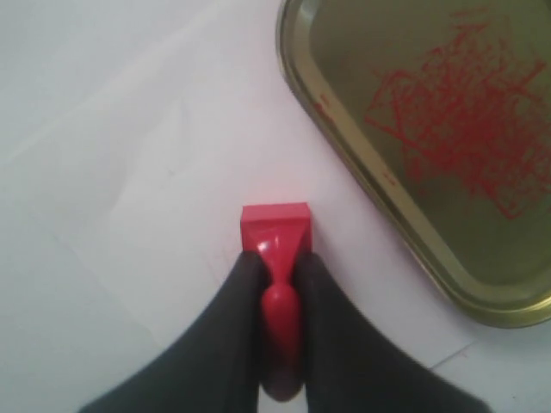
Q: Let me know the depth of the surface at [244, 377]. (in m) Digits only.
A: 0.077
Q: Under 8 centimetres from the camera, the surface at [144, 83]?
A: No
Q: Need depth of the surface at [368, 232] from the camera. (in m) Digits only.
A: 0.138
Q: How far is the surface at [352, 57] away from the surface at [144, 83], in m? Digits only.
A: 0.062
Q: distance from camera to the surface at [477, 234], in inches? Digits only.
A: 5.5
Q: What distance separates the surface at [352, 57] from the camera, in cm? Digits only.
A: 12.7
